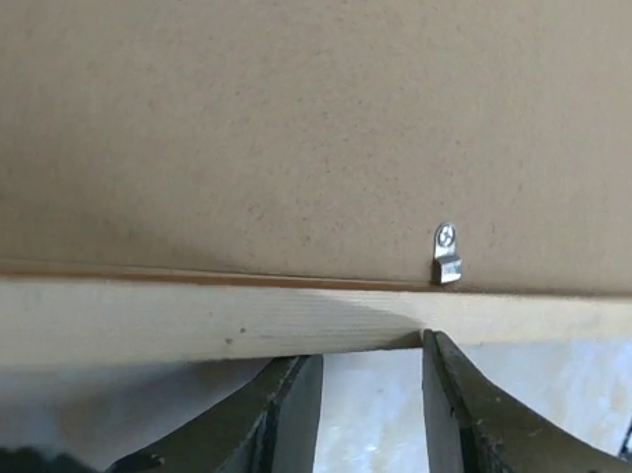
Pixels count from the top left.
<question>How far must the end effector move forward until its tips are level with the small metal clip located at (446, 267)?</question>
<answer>Close to 35 mm.</answer>
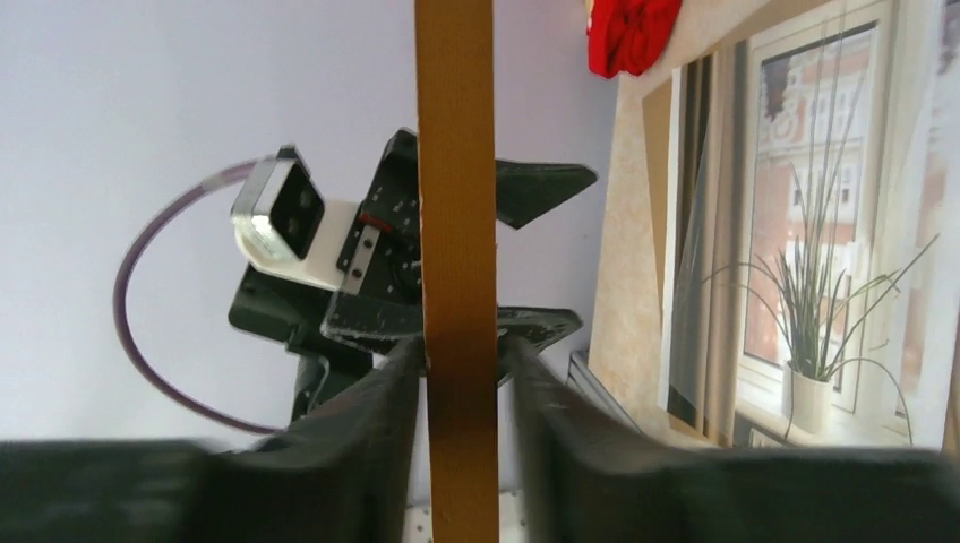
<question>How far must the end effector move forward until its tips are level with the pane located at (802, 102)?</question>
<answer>Close to 272 mm.</answer>
